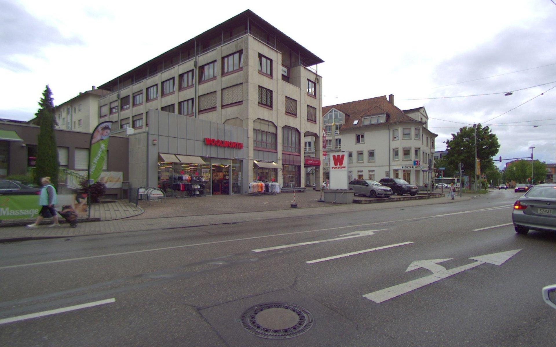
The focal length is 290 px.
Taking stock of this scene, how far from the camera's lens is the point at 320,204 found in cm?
1750

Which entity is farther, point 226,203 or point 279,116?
point 279,116

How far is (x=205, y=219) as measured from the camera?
11677 millimetres

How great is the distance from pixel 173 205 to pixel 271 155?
47.3 feet

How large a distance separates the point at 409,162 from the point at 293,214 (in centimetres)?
4067

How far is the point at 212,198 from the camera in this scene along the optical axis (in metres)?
19.0

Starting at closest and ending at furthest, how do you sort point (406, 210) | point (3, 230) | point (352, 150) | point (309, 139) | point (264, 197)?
point (3, 230) < point (406, 210) < point (264, 197) < point (352, 150) < point (309, 139)

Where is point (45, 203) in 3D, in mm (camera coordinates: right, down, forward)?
(-7721, 877, 9396)

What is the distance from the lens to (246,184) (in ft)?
83.3

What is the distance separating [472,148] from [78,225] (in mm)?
52028

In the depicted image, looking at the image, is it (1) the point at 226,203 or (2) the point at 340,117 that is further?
(2) the point at 340,117

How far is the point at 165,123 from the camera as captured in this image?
19.4m

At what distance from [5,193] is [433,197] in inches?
1099

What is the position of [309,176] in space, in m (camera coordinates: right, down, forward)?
(6.40, 0.19, 61.00)

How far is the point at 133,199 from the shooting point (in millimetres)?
16257

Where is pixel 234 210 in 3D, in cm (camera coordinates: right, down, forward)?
(-236, 169, 1462)

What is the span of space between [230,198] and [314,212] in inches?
298

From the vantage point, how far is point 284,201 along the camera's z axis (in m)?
18.7

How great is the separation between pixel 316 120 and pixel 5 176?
95.1 feet

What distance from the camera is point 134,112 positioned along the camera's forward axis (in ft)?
127

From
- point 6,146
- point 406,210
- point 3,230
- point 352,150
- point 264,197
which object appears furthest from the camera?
point 352,150

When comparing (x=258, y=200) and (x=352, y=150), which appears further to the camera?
(x=352, y=150)

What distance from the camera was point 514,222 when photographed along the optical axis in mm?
7483
